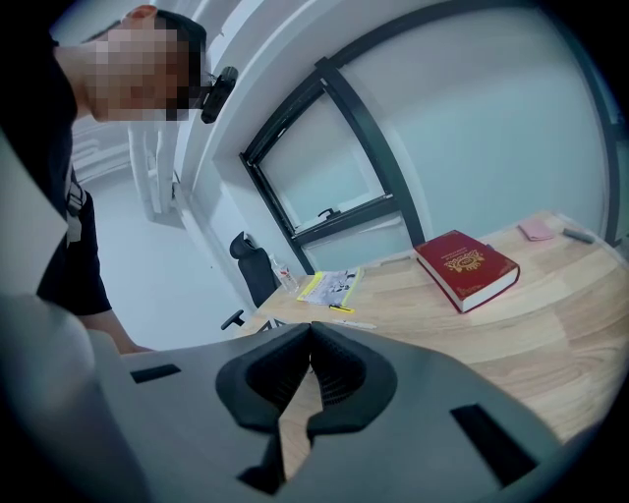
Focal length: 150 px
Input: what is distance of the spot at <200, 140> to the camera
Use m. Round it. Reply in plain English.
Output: 0.86 m from the camera.
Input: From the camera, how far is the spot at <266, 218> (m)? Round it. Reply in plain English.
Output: It's about 1.19 m away.
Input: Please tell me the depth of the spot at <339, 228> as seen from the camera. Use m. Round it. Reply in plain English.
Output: About 1.02 m from the camera.
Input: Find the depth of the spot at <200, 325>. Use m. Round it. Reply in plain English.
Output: It's 1.20 m away.
